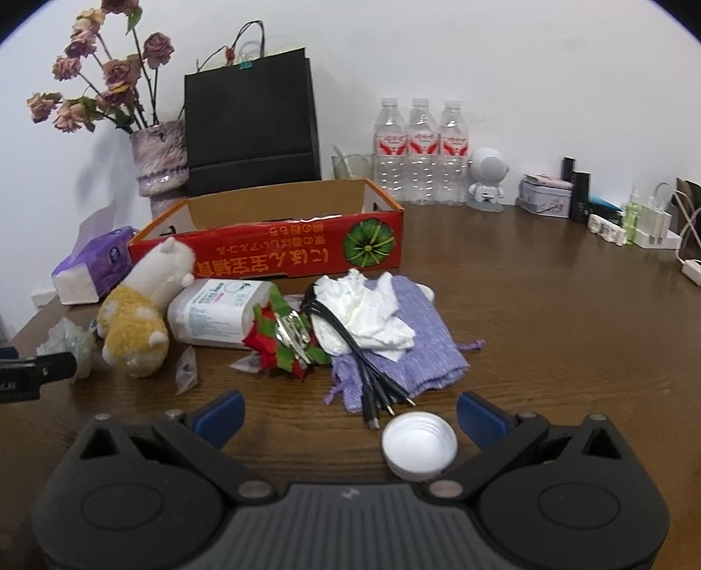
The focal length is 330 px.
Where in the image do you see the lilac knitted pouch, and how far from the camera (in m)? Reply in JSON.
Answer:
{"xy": [421, 337], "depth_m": 0.238}

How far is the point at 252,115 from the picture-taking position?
492 millimetres

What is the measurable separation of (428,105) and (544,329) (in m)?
0.508

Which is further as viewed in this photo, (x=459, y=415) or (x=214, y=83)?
(x=214, y=83)

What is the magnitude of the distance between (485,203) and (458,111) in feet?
0.668

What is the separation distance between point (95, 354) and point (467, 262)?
1.503 feet

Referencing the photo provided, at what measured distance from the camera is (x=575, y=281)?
350 mm

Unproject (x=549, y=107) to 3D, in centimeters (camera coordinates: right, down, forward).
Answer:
(45.2, -48.0, 52.9)

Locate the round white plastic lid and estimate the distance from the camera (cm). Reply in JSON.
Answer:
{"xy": [419, 447], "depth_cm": 16.7}

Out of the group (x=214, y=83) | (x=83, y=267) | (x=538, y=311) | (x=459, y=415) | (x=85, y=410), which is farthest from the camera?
(x=214, y=83)

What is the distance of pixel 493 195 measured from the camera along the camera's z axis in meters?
0.609

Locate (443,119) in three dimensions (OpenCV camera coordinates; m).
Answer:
(0.185, -0.398, 0.555)

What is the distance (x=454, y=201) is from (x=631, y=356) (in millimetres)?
510

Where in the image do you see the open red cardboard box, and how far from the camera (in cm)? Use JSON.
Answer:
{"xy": [272, 258], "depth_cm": 35.6}

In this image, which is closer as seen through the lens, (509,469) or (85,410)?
(509,469)

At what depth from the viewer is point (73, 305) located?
1.227ft

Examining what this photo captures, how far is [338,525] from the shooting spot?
0.152 ft

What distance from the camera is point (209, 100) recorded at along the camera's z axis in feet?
1.549

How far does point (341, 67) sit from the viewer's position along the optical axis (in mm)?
525

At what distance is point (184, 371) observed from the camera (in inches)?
9.03
